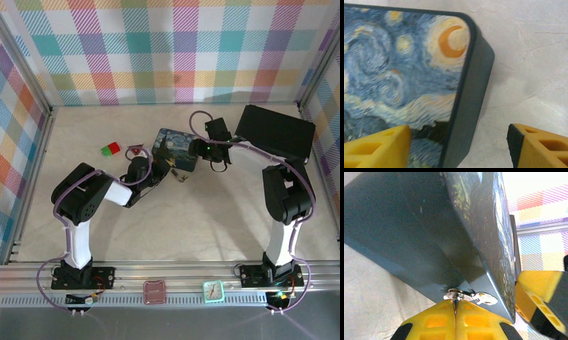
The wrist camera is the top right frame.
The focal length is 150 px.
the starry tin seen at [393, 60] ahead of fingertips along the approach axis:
3.5 cm
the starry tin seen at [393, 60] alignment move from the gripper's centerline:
4.8 cm left / 3.4 cm up
